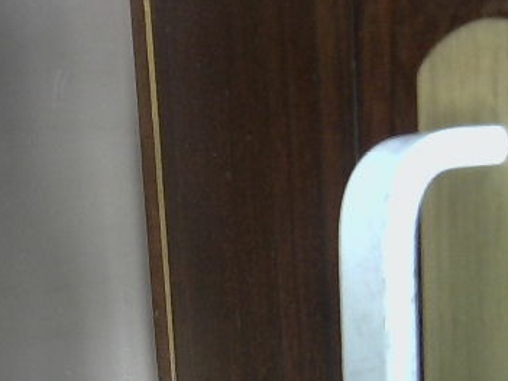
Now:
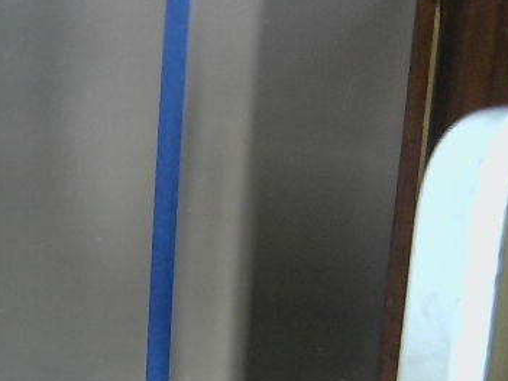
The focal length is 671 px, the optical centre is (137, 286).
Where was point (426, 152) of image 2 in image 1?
[156, 147]
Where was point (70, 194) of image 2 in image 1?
out of view
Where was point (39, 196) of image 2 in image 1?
out of view
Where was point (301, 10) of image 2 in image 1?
out of view
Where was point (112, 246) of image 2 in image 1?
out of view
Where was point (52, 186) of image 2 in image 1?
out of view
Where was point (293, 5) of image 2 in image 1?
out of view
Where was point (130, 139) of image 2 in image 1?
out of view
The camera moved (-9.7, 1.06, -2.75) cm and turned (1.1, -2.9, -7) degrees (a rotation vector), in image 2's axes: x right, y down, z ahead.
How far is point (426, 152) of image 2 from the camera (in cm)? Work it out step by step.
Match in image 1: (156, 147)
Lens distortion: small
Without the rotation = (156, 147) rotated by (-1.1, 2.9, 7) degrees = (206, 165)
Parallax in x = 206 - 426 = -220 px
Pixels from centre = 206 - 137 = 69 px
Depth = (focal length * move right - pixels from centre * move ahead) / parallax = (671 * (-9.7) - 69 * (-2.75)) / (-220) = (-6508.7 - (-189.75)) / (-220) = -6318.95 / (-220) = 28.7 cm
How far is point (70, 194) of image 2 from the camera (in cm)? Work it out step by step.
Match in image 1: out of view, so can't triangulate
Depth: about 23.9 cm
